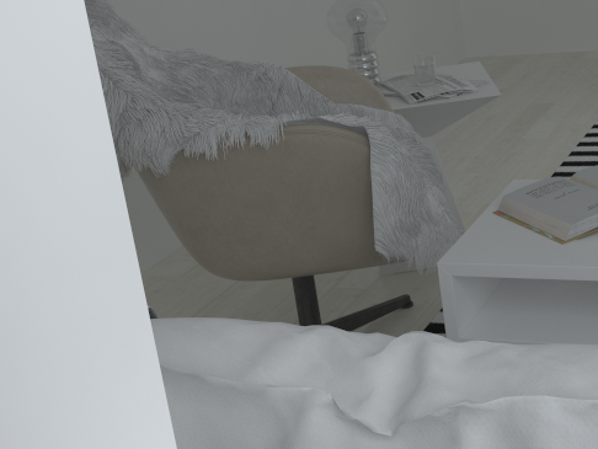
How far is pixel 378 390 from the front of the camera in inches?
28.0

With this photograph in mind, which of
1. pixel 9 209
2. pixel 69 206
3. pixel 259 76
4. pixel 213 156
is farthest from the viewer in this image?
pixel 259 76

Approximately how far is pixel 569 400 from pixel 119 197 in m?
0.35

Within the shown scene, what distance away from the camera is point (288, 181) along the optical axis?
2279 mm

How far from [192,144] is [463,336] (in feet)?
2.35

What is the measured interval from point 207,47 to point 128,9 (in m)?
0.45

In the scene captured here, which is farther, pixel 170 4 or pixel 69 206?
pixel 170 4

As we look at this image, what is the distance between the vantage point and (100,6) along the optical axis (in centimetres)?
253

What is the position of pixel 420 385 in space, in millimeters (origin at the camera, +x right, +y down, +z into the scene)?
(77, 101, 690)

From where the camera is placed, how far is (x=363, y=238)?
2.37m

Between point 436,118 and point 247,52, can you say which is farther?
point 247,52

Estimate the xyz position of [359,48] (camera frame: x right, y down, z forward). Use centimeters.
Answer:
(18, -52, 322)

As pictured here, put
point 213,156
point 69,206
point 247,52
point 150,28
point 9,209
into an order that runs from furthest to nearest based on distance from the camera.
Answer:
point 247,52 → point 150,28 → point 213,156 → point 69,206 → point 9,209

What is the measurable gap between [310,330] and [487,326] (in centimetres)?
115

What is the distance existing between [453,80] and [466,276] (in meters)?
1.38

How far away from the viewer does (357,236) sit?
7.77ft

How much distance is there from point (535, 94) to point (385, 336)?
14.7ft

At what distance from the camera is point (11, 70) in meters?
0.30

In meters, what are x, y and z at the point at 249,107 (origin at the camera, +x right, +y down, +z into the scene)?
(-0.13, -0.30, 2.80)

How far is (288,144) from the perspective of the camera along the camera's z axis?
223 cm

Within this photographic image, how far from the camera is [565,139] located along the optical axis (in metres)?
4.29

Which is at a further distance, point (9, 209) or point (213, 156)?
point (213, 156)

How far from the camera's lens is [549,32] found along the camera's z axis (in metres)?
5.96
